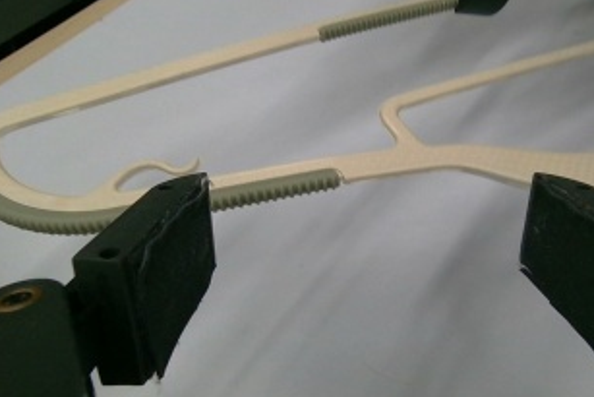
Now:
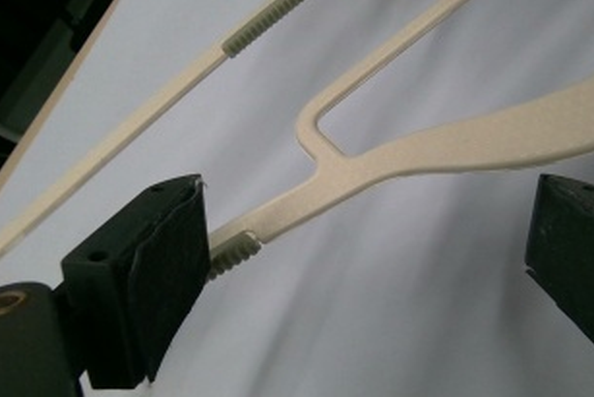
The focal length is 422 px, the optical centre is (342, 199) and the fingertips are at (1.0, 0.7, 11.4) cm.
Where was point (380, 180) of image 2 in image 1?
[448, 168]
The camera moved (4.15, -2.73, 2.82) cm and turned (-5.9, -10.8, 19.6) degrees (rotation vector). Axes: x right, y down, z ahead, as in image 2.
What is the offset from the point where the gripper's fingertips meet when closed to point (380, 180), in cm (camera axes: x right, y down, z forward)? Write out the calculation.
In image 1: (448, 168)
Lens distortion: small
With the camera's turn undone = (448, 168) rotated by (5.9, 10.8, -19.6) degrees = (513, 70)
Disparity in x = 513 - 380 = 133 px
Pixels from centre = 513 - 342 = 171 px
Depth = (focal length · move right - pixels from centre · move ahead) / disparity = (422 · 4.15 - 171 · 2.82) / 133 = (1751.3 - 482.22) / 133 = 1269.08 / 133 = 9.5 cm
Right of the camera = (x - centre x) · depth / focal length = (380 - 342) · 9.5 / 422 = 0.9 cm
Down from the camera = (y - centre y) · depth / focal length = (180 - 199) · 9.5 / 422 = -0.4 cm
From the fingertips = (right, down, depth) - fingertips = (0.9, -0.4, 9.5) - (1.0, 0.7, 11.4) = (-0.1, -1.1, -1.9) cm
Between the fingers? maybe
